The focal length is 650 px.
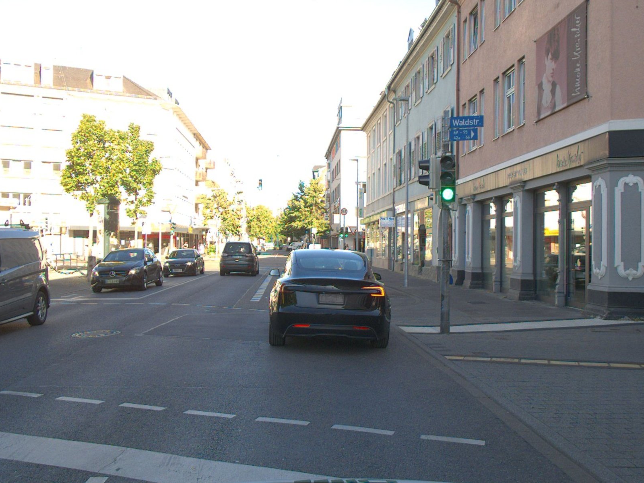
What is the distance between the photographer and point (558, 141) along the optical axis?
1616 cm

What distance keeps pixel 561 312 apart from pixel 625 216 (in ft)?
8.78

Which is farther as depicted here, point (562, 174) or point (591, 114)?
point (562, 174)

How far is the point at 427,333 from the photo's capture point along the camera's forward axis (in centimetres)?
1212

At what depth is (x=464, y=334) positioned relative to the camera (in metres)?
11.8

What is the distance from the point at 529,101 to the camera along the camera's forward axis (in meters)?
18.4

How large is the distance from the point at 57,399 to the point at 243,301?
38.6 ft

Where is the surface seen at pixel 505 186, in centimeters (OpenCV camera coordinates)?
(572, -164, 2032)

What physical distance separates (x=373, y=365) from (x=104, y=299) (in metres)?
13.5

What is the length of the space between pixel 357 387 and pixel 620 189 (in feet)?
29.9

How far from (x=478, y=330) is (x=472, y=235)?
11.9 m

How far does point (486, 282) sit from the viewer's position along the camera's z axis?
23405mm

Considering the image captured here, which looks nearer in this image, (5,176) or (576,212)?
(576,212)

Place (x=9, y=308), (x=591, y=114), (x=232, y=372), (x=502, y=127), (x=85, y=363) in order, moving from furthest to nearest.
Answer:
(x=502, y=127)
(x=591, y=114)
(x=9, y=308)
(x=85, y=363)
(x=232, y=372)

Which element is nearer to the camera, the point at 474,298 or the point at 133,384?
the point at 133,384

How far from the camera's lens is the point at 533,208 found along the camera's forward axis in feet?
61.4

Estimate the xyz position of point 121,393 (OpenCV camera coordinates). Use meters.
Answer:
(-2.13, 1.53, 6.86)

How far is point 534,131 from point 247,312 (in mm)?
9273

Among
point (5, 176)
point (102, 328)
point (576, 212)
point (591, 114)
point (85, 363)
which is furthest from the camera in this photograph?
point (5, 176)

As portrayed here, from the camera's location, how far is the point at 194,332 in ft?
37.5

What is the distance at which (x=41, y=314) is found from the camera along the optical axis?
1244cm

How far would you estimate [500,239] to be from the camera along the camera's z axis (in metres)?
21.5

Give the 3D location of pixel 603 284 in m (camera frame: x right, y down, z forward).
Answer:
(6.01, 0.88, 13.97)
